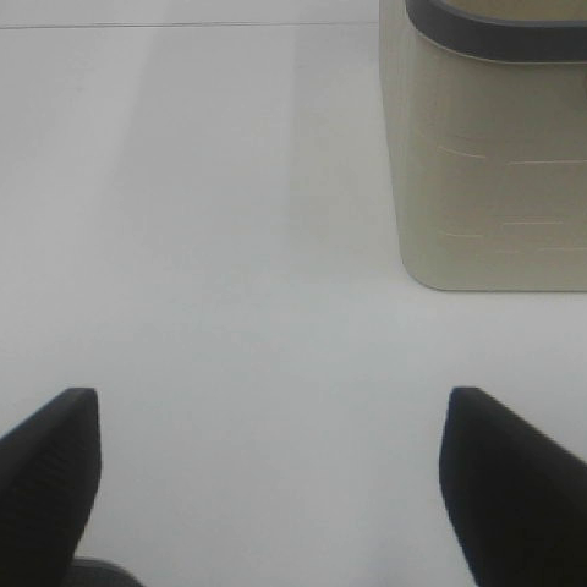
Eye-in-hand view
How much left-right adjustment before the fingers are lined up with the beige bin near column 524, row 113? 13.2 cm to the right.
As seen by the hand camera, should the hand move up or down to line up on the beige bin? Up.
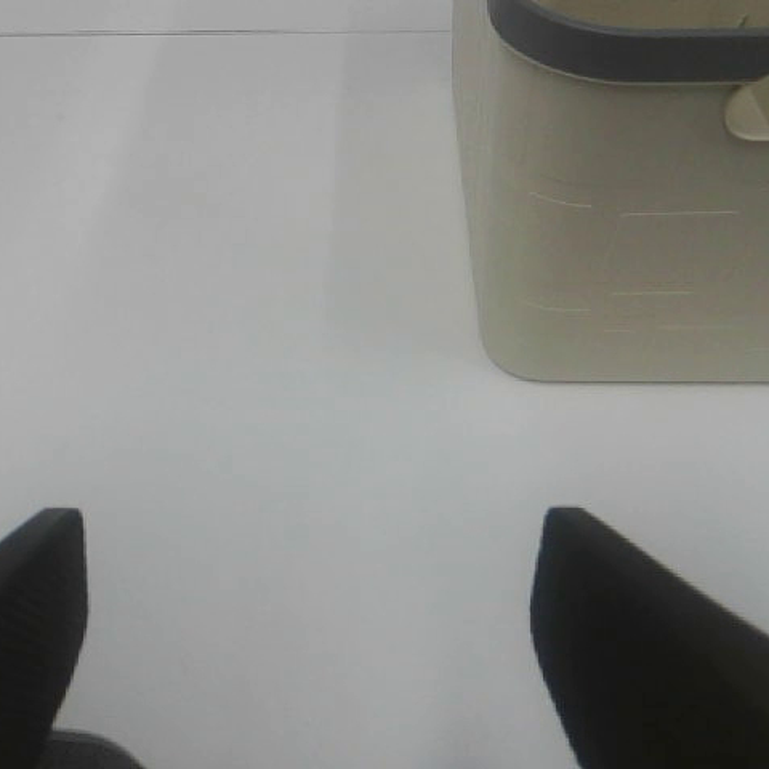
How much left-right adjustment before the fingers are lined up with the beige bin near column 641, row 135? 13.0 cm to the right.
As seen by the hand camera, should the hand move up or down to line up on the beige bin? Up.
